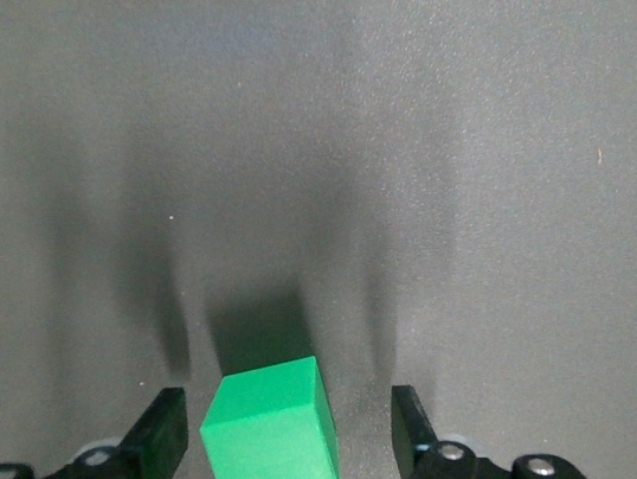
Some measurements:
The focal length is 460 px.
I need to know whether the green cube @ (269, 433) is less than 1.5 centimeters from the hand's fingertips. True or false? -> False.
